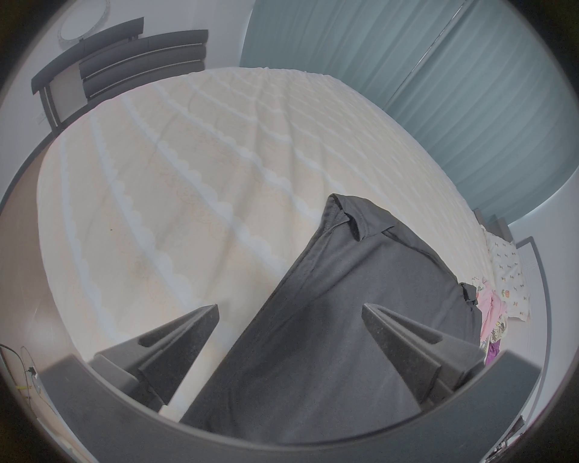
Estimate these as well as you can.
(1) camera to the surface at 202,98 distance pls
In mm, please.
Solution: I'd say 225 mm.
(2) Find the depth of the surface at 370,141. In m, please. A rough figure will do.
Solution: Close to 0.36 m.
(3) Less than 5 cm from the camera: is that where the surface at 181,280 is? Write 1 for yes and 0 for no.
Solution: 0
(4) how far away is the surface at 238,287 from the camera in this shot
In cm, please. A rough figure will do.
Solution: Around 13 cm.
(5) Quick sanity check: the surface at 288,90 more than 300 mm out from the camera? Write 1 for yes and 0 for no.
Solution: 1
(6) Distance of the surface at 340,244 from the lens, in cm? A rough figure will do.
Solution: 18 cm.
